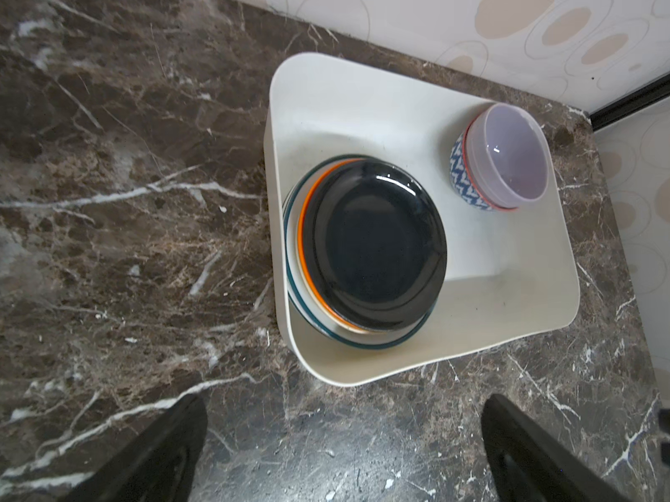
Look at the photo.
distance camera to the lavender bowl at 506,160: 36.2 cm.
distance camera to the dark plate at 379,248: 27.0 cm.
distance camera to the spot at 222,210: 26.4 cm.
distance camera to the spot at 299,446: 25.4 cm.
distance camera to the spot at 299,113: 29.8 cm.
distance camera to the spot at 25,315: 20.1 cm.
